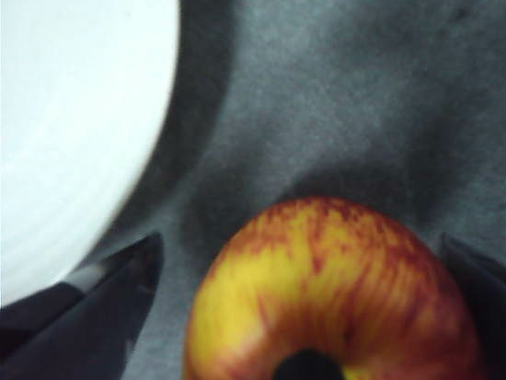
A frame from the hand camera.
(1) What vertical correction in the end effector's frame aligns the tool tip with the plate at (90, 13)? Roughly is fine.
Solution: up 7 cm
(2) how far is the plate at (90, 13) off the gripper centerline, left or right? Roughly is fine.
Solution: left 6 cm
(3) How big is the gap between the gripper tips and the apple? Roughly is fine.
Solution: roughly 5 cm
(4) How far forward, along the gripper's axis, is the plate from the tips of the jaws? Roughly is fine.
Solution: roughly 2 cm
